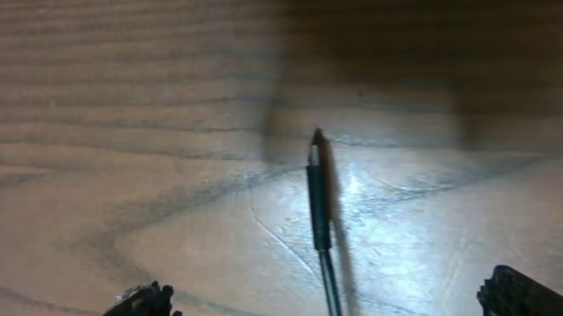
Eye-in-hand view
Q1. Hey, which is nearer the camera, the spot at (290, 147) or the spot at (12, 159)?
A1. The spot at (290, 147)

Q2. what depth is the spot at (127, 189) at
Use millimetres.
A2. 160 mm

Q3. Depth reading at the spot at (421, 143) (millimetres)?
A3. 123 mm

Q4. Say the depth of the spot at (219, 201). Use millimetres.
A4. 151 mm

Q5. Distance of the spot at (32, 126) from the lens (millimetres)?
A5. 163 mm

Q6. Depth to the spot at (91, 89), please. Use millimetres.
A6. 151 mm

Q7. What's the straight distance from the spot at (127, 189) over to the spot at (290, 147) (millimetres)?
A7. 72 mm

